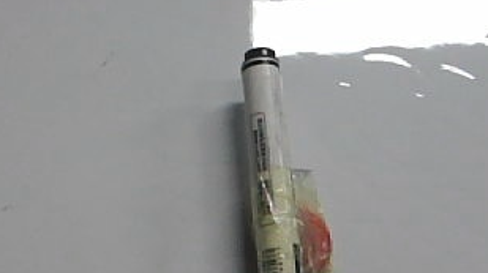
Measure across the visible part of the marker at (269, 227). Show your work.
True size ≈ 1.5 cm
Edge pixels: (253, 229), (296, 224)
Size in pixels = √((296 − 253)² + (229 − 224)²) = 43 px
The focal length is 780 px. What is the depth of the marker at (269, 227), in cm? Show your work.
Distance = focal length × true size / size in pixels = 780 × 1.5 / 43 = 27.2 cm
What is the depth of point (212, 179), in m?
0.305
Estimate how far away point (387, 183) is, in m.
0.308
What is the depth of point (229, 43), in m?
0.325
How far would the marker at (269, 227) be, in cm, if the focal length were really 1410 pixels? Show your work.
Distance = focal length × true size / size in pixels = 1410 × 1.5 / 43 = 49.2 cm
